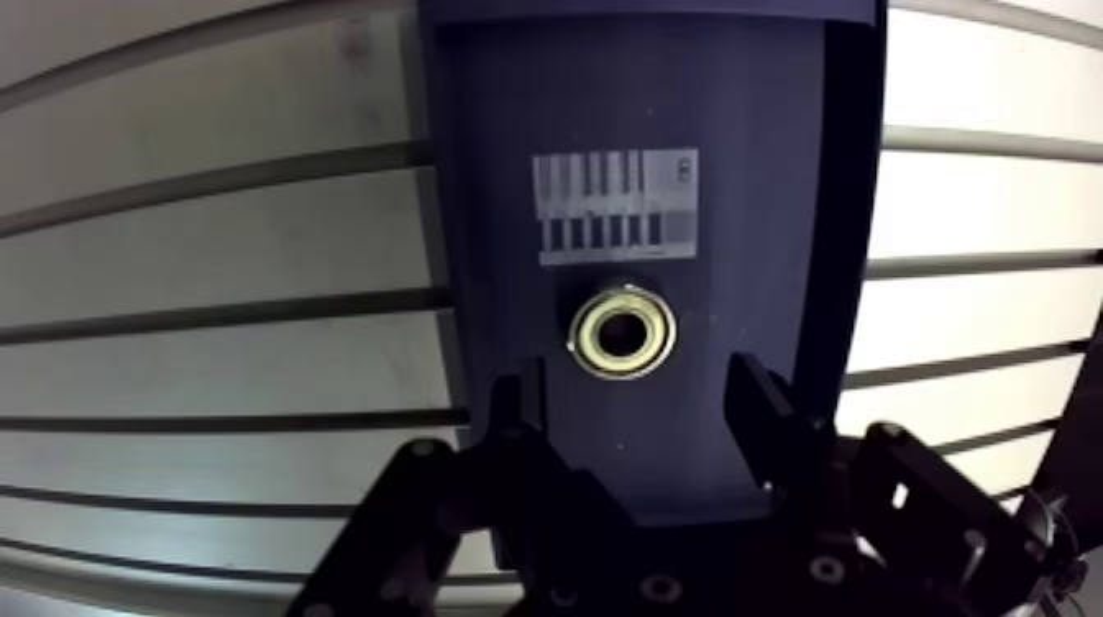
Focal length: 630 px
The length of the barcode label is about 5 centimeters.
The 3D distance between the bearing at (621,332) and the dark tray at (491,197) comes to 6 centimeters.
